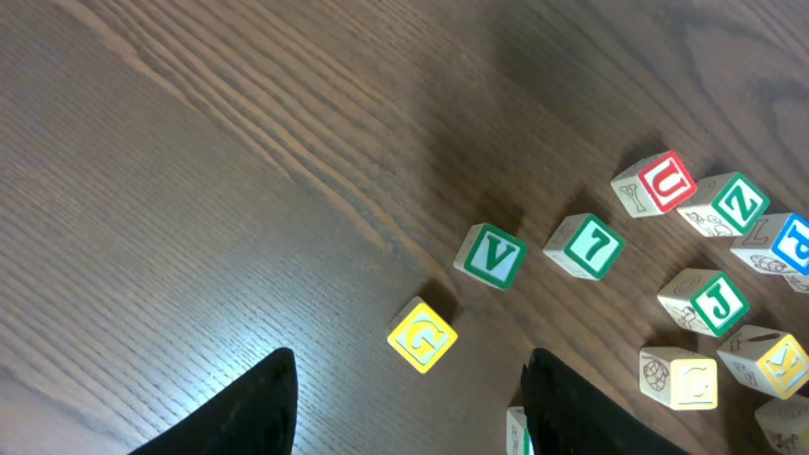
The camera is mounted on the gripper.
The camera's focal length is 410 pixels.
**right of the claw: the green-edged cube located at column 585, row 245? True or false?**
true

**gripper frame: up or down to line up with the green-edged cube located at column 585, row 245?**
Shift down.

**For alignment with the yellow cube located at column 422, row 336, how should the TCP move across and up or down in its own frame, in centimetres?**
Move the gripper 0.9 centimetres right and 8.5 centimetres down.

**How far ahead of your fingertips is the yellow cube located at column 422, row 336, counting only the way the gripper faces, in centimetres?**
About 11.1 centimetres.

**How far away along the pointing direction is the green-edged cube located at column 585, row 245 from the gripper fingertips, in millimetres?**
That'd be 143 millimetres.

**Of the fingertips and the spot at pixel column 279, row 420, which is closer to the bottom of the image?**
The spot at pixel column 279, row 420 is nearer the bottom of the image than the fingertips.

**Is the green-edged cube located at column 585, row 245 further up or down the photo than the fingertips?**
In the photo, the green-edged cube located at column 585, row 245 appears further up.

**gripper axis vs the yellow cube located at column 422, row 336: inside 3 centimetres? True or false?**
false

